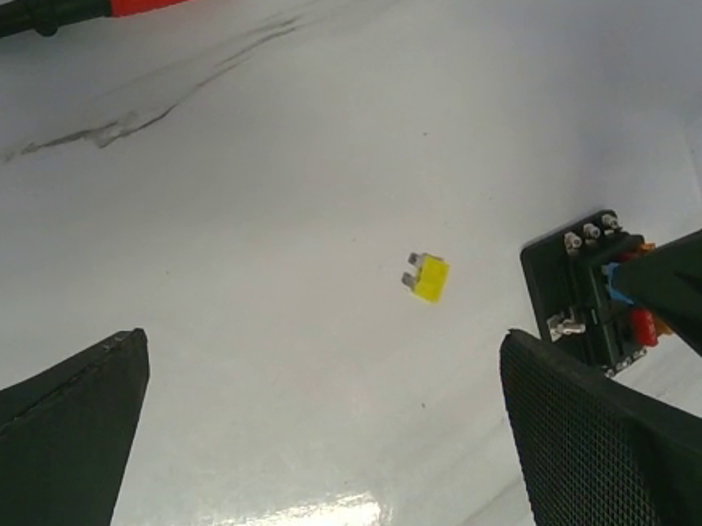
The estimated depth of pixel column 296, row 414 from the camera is 25.1 centimeters.
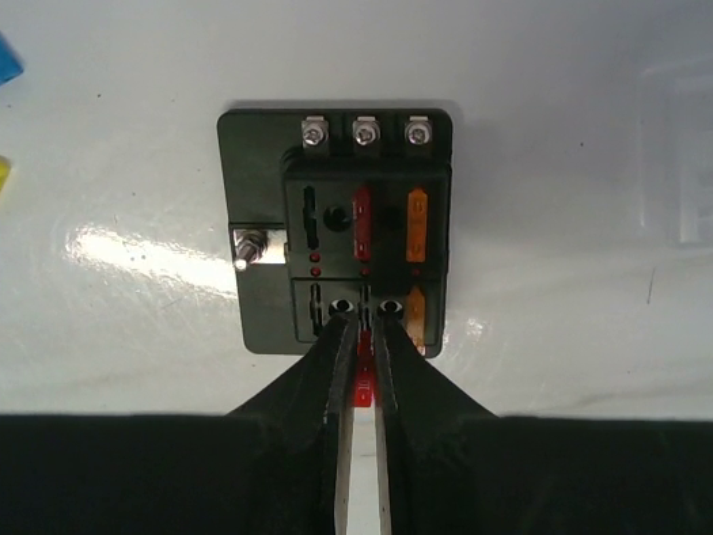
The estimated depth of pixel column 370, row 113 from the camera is 15.3 centimeters.
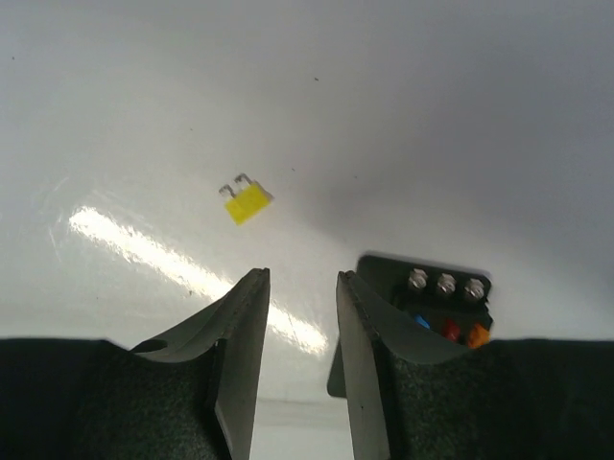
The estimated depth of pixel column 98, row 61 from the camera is 16.2 centimeters.
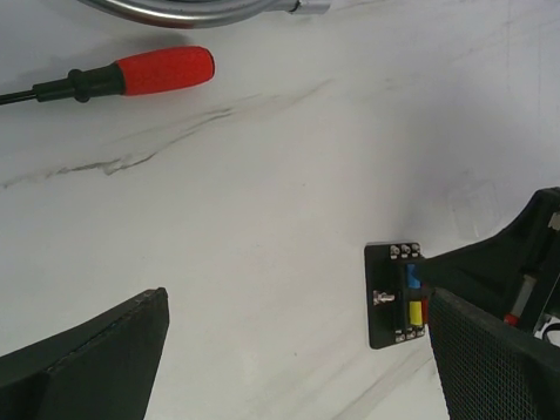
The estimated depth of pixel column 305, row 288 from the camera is 33.1 centimeters.
